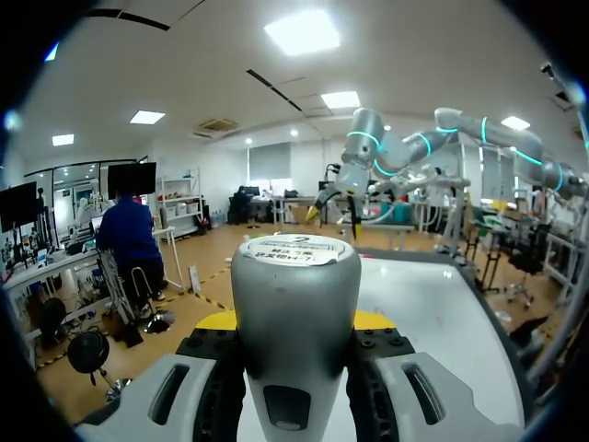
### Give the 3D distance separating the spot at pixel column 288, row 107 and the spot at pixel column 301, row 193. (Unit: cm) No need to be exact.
270 centimeters

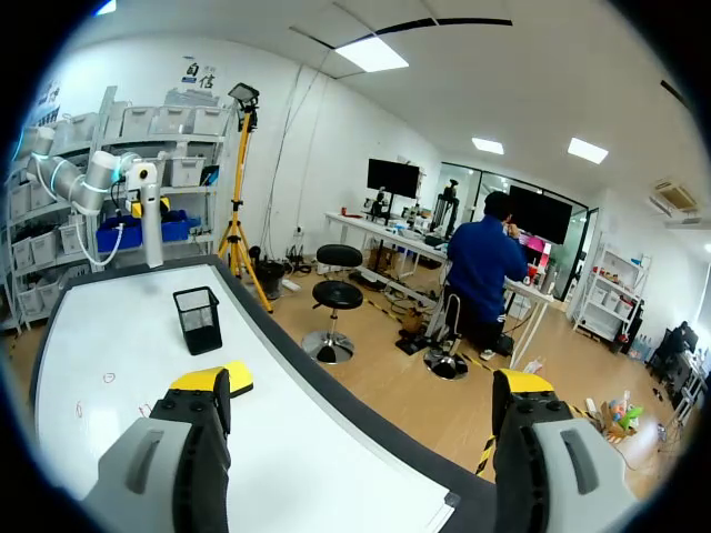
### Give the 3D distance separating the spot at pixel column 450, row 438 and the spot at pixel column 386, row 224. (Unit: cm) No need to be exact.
203 centimeters

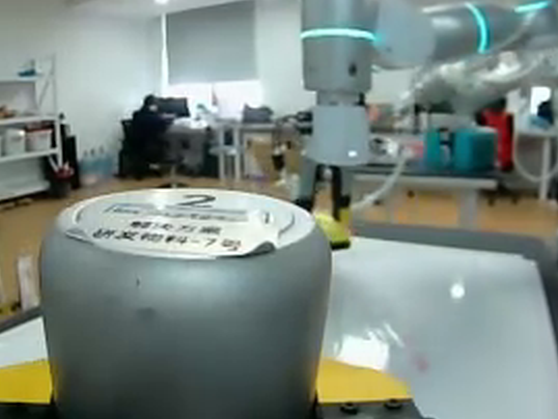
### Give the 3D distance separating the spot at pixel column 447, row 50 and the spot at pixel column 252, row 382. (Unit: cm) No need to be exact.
71 centimeters

